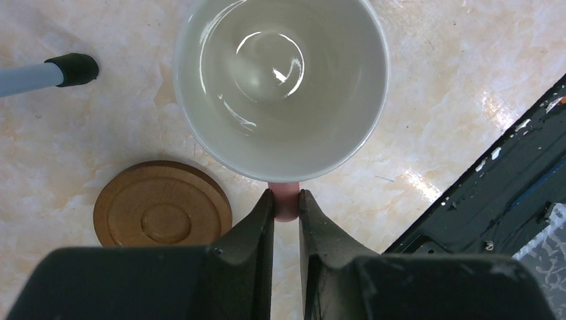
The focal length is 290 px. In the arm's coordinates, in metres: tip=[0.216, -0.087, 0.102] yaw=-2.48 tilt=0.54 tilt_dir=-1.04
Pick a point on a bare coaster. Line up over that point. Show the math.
Bare coaster: at (162, 212)
Going straight down, the gripper lands at: (287, 197)
Gap right in the image ≈ -0.097 m
Gap up in the image ≈ -0.051 m
Image right, in the arm's axes = (cos(yaw), sin(yaw)) = (cos(-2.48), sin(-2.48)) = (-0.789, -0.614)
Image up, in the arm's axes = (-sin(yaw), cos(yaw)) = (0.614, -0.789)
Move = gap right × image right + gap up × image up = -0.097 × (-0.789, -0.614) + (-0.051) × (0.614, -0.789) = (0.045, 0.100) m
Goal = tip + move = (0.216, -0.087) + (0.045, 0.100) = (0.261, 0.013) m
Distance to move = √(0.045² + 0.100²) = 0.110 m
Lined up before moving (within 0.02 m)? 0.110 ≥ 0.02, so no
